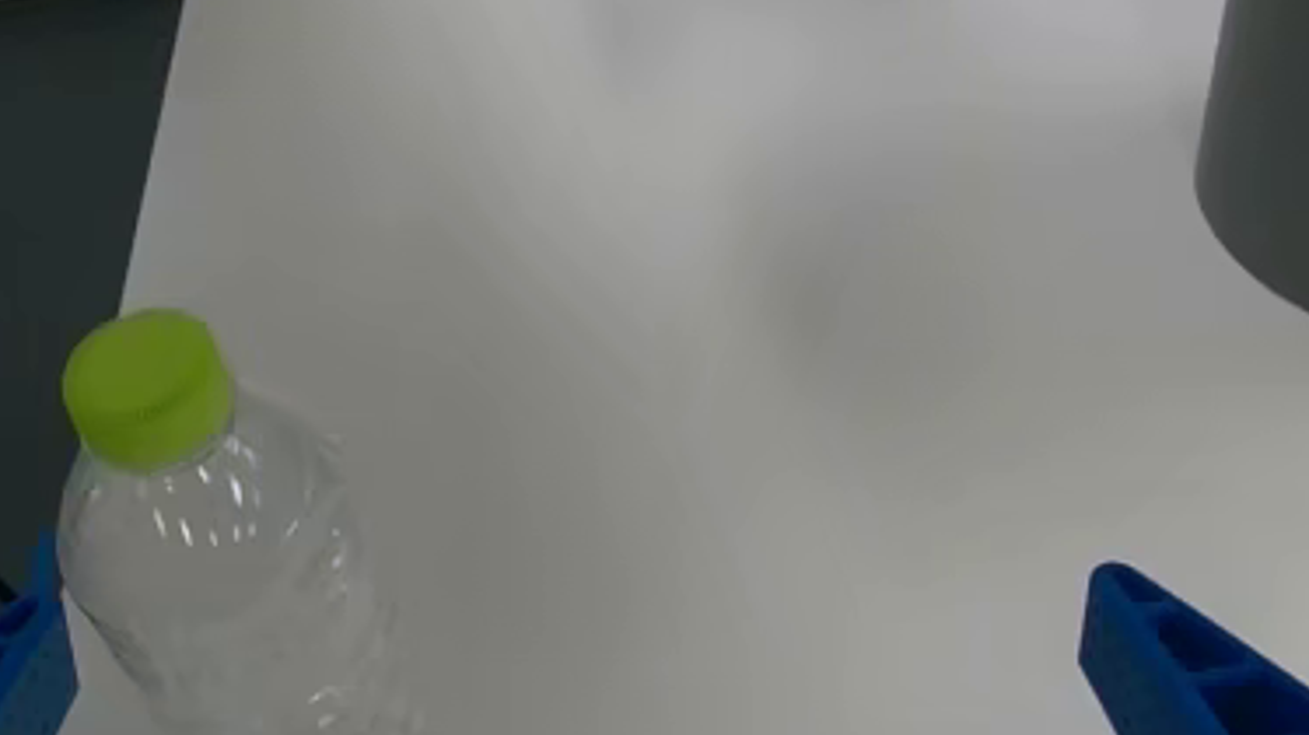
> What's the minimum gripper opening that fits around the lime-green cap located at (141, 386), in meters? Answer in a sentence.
The width across the lime-green cap located at (141, 386) works out to 0.030 m.
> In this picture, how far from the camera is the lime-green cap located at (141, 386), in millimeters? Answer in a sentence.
The lime-green cap located at (141, 386) appears at a camera distance of 265 mm.
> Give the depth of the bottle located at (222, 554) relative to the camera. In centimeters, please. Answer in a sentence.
The distance from the camera to the bottle located at (222, 554) is 27.8 cm.
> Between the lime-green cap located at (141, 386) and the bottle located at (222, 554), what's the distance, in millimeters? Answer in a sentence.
The straight-line distance between the lime-green cap located at (141, 386) and the bottle located at (222, 554) is 40 mm.
